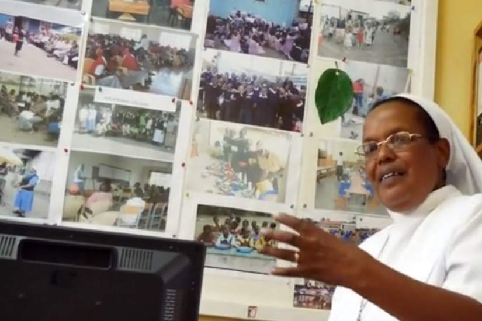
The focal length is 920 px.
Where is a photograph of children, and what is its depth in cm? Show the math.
Pixel: (139, 58)
Opposite edges: (87, 49), (192, 67)
Size in the image = sqrt((192 - 87)^2 + (67 - 49)^2) = 107 px
True size: about 21.6 cm
Depth = focal length * true size / size in the image = 920 * 21.6 / 107 = 185.7 cm
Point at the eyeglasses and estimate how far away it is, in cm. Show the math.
Pixel: (390, 142)
Opposite edges: (355, 153), (420, 135)
Size in the image = sqrt((420 - 355)^2 + (153 - 135)^2) = 67 px
True size: about 11.2 cm
Depth = focal length * true size / size in the image = 920 * 11.2 / 67 = 153.8 cm
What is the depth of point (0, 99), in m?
1.795
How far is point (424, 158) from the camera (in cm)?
149.3
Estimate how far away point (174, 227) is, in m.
1.781
